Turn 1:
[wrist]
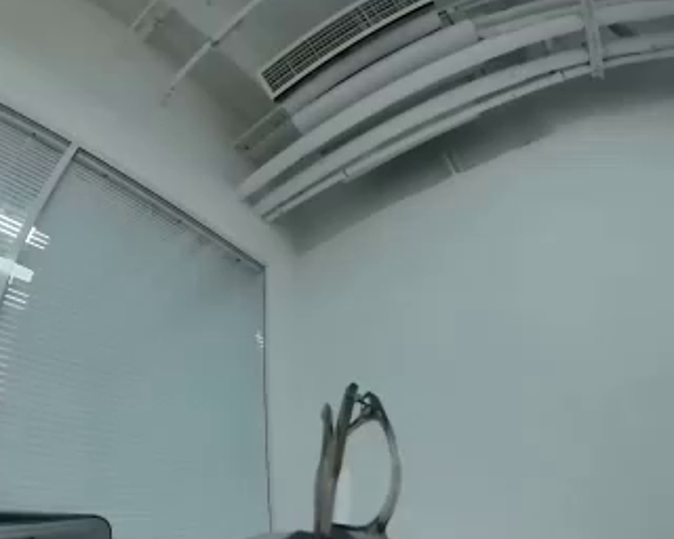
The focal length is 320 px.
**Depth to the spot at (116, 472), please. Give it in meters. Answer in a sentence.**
From the lens, the spot at (116, 472) is about 0.68 meters away.

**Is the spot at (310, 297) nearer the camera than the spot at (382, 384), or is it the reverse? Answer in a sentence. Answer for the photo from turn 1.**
Comparing the spot at (310, 297) with the spot at (382, 384), the nearer to the camera is the spot at (382, 384).

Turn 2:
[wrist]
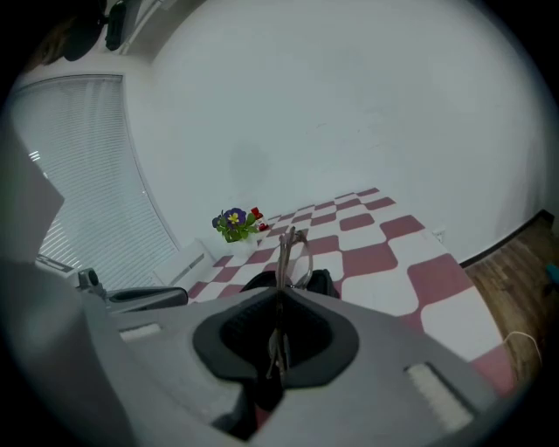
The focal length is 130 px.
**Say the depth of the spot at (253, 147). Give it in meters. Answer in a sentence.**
The camera sees the spot at (253, 147) at a depth of 0.56 meters.

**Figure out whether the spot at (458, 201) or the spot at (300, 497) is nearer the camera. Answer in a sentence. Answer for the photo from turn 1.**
Between the spot at (300, 497) and the spot at (458, 201), the one closer to the camera is the spot at (300, 497).

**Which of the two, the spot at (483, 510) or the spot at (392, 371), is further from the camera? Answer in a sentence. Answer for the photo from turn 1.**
Measured from the camera, the farther of the spot at (483, 510) and the spot at (392, 371) is the spot at (392, 371).

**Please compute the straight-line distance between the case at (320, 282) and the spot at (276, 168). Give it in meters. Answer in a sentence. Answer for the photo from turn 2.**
The Euclidean distance from the case at (320, 282) to the spot at (276, 168) measures 0.54 meters.

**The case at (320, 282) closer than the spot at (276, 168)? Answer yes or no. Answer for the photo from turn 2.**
yes

